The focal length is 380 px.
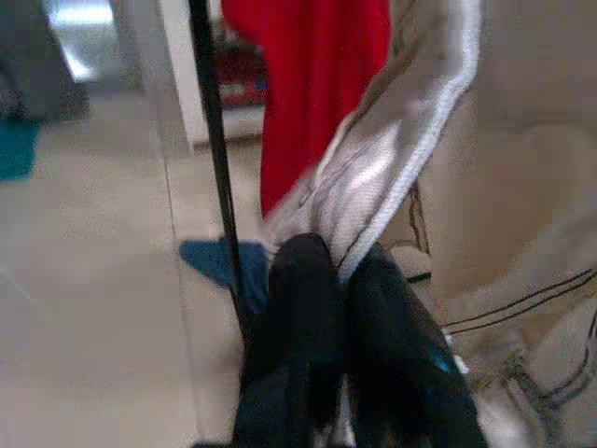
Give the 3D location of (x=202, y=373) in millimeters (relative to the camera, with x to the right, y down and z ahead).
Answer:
(-209, 312, 799)

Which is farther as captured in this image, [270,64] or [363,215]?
[270,64]

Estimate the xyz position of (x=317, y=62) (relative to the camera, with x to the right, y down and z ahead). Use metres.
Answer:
(0.022, -0.241, 0.566)

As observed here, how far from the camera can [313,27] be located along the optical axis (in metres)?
0.535

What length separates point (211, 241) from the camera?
998mm

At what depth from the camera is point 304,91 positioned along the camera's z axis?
60.8cm

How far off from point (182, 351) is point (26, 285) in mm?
418

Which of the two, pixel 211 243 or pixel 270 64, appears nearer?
pixel 270 64

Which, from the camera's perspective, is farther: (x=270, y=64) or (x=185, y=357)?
(x=185, y=357)

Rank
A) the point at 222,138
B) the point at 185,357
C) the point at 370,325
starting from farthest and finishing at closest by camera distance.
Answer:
the point at 185,357 → the point at 222,138 → the point at 370,325

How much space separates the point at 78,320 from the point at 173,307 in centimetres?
20.8

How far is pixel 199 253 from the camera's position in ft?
3.186

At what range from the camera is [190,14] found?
1.432 ft

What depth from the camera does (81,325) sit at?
2.792 feet

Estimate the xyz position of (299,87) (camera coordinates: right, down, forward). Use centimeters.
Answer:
(-0.5, -21.7, 60.5)

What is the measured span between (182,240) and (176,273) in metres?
0.104

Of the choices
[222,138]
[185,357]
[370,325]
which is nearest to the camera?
[370,325]

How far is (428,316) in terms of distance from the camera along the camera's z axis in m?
0.065

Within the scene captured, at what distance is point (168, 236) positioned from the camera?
1.016 m

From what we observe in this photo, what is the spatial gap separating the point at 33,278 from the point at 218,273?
439mm

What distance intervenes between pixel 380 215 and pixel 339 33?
525mm

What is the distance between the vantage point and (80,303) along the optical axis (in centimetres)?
88.1

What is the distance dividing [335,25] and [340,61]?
0.157 ft
